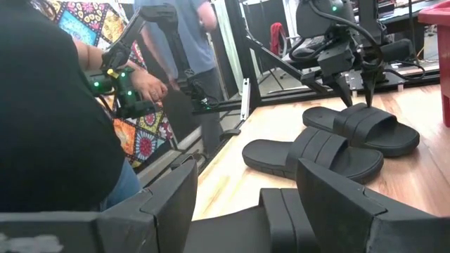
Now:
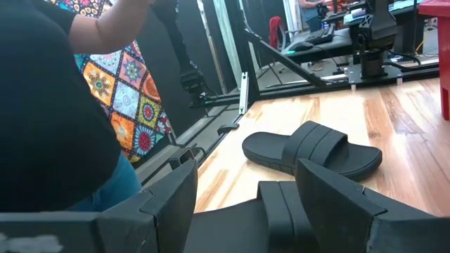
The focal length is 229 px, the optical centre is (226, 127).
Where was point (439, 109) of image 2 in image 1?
[441, 116]
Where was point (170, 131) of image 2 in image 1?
[171, 136]
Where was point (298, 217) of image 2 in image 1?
[300, 224]
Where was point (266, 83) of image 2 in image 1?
[267, 89]
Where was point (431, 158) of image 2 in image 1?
[432, 164]
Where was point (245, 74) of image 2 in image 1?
[246, 80]
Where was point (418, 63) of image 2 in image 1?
[418, 69]
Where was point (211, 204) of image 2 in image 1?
[213, 211]
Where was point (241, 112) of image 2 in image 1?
[243, 117]
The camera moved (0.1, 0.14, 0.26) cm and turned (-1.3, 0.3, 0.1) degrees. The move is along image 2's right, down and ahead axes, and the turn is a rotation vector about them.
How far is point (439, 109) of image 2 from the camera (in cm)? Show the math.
Match in image 1: (441, 116)
Lens distortion: small
Corrected for the turn = (441, 116) rotated by (1.3, -0.3, -0.1) degrees = (439, 110)
Parallax in y = 110 - 109 = 1 px, too small to triangulate
Depth ≈ 44.1 cm
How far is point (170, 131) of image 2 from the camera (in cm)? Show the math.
Match in image 1: (171, 136)
Lens distortion: small
Corrected for the turn = (171, 136) rotated by (1.3, -0.3, -0.1) degrees = (170, 131)
Parallax in x = 170 - 170 = 0 px, too small to triangulate
Depth ≈ 280.1 cm
